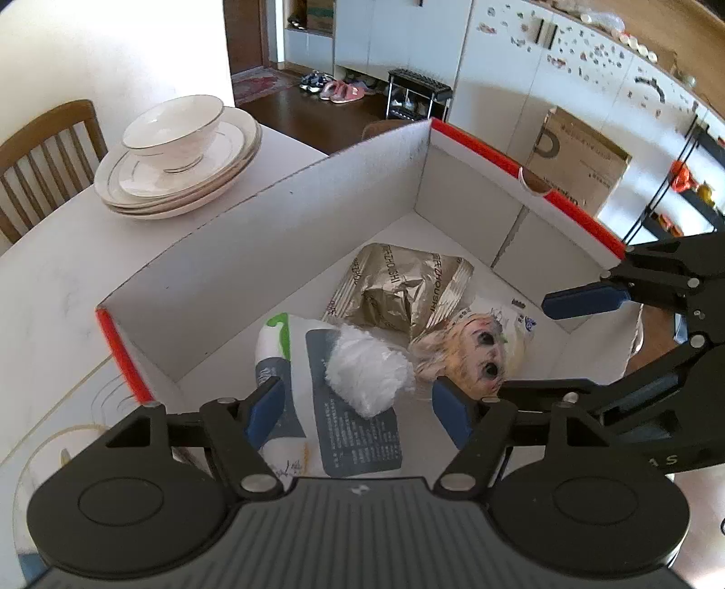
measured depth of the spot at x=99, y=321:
134mm
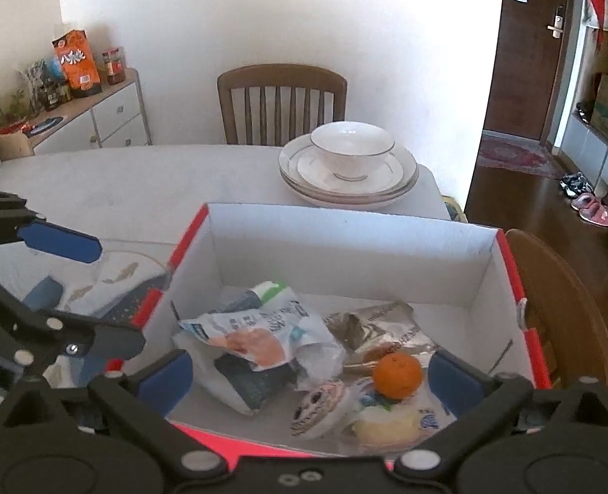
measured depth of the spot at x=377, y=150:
488mm
